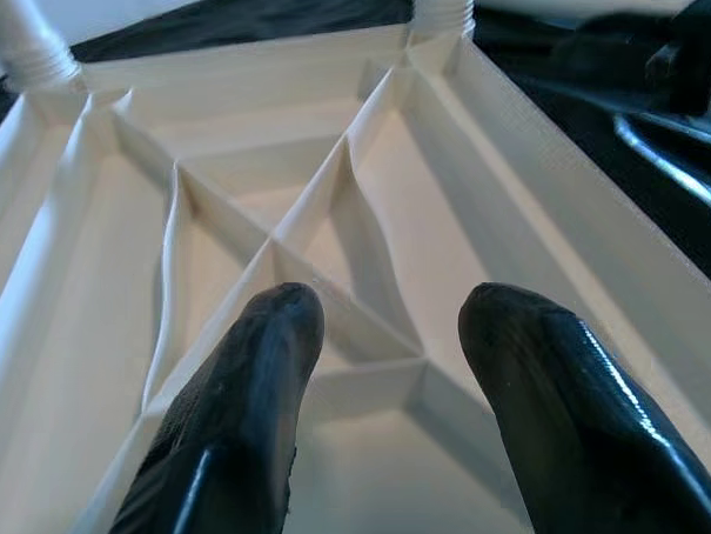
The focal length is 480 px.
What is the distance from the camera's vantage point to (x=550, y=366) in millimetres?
66

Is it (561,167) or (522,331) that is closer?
(522,331)

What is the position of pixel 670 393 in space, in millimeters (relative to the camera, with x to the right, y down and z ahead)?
(86, 35, 129)

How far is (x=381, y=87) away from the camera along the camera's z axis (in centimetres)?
24.9

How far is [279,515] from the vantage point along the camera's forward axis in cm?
6.6

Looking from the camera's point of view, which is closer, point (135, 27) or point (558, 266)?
point (558, 266)

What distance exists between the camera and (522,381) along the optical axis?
0.07 metres

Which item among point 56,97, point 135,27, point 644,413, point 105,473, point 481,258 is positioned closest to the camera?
point 644,413

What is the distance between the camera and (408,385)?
135mm

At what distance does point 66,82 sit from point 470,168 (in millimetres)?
230

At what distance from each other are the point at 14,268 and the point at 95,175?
7.9cm

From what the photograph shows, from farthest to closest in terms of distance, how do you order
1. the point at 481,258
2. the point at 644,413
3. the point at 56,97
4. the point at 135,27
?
the point at 135,27
the point at 56,97
the point at 481,258
the point at 644,413

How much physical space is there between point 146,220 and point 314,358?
14.6cm

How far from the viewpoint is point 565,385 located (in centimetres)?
6.3

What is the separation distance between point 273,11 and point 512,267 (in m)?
0.39

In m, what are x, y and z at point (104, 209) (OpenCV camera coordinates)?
(-0.115, -0.026, 0.216)

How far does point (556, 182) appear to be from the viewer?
192mm

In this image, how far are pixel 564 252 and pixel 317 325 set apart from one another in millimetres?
109

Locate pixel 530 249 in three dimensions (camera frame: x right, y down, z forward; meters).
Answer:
(0.064, -0.006, 0.172)

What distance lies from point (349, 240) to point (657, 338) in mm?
109

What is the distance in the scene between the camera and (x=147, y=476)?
0.188 feet

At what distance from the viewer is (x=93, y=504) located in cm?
11.3
